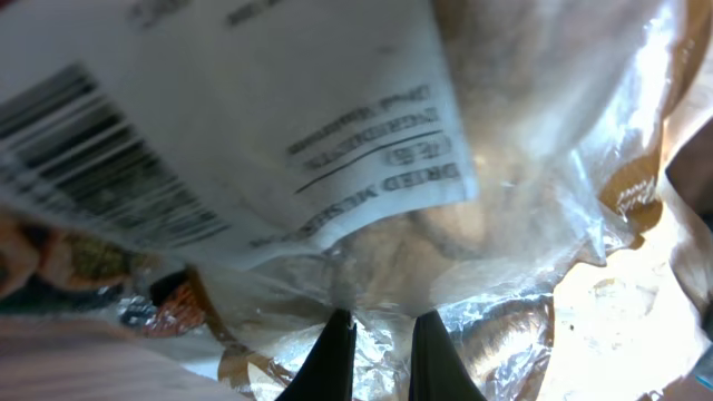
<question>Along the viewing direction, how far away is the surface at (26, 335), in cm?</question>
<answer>Approx. 7.2 cm</answer>
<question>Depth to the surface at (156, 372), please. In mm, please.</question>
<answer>Approx. 87 mm</answer>
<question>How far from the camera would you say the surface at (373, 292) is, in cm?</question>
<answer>Approx. 8.8 cm</answer>
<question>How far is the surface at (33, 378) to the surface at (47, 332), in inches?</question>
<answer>Approx. 0.5 in</answer>
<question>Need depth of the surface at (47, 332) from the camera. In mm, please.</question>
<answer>Approx. 74 mm</answer>
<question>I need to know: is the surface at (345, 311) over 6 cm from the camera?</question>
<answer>Yes</answer>
